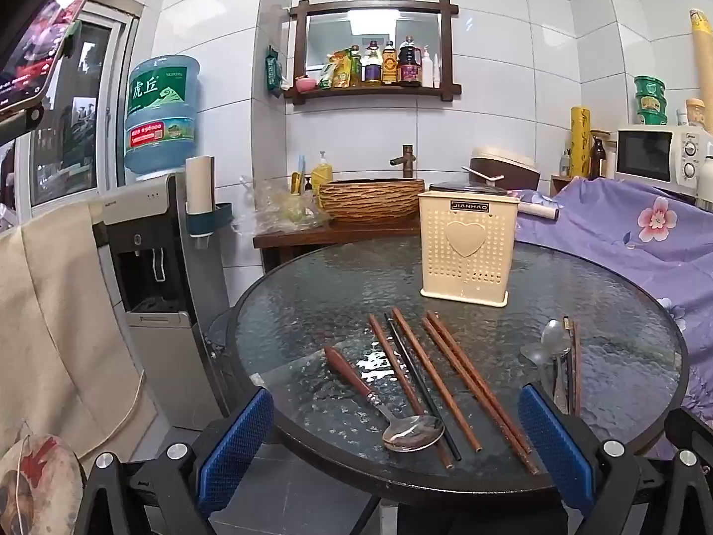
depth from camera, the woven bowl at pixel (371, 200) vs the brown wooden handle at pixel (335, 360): farther
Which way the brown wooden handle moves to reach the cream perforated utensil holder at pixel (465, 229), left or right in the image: right.
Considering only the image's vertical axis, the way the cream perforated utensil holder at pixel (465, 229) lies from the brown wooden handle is up.
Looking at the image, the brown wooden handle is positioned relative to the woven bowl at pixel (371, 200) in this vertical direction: down.
